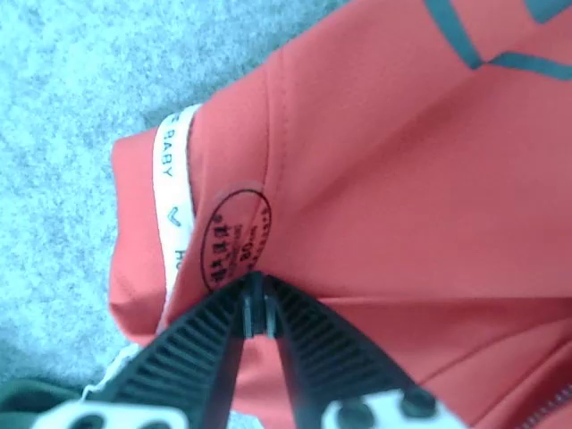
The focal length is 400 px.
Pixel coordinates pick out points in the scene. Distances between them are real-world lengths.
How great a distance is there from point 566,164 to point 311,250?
7.3 cm

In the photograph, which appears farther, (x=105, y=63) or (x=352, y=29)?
(x=105, y=63)

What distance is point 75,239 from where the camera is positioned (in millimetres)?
135

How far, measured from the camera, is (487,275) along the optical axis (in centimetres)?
11.8

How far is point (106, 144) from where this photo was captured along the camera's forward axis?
0.13m

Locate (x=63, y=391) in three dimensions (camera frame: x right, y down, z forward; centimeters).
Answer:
(-8.0, 6.3, 14.6)

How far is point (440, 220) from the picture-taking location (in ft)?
0.38

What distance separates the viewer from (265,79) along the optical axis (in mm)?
103

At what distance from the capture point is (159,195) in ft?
0.40

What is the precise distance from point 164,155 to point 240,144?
26 mm

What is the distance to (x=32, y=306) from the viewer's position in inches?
5.65

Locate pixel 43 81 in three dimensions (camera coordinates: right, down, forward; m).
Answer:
(-0.075, -0.042, 0.126)

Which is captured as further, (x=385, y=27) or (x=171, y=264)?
(x=171, y=264)

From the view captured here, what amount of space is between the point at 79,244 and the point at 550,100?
147 mm

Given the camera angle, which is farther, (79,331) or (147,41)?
(79,331)

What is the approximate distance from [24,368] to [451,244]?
0.513ft

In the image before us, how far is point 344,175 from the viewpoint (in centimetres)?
11.5

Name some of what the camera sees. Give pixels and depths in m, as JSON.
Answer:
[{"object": "lettered white neck tape", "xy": [170, 201], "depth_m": 0.120}, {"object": "round black stamp", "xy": [234, 239], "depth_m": 0.117}]
